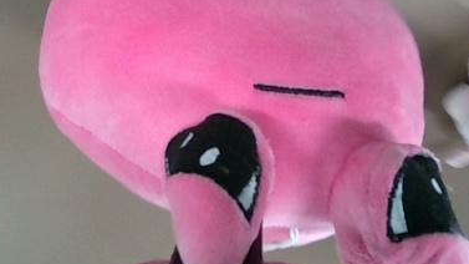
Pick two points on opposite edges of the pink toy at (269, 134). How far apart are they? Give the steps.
Real size ≈ 12.2 cm
Opposite edges: (116, 177), (421, 93)
Size in pixels = √((421 - 116)² + (177 - 93)²) = 316 px
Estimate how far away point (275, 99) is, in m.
0.167
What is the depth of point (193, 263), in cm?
12.2
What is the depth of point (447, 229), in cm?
14.4
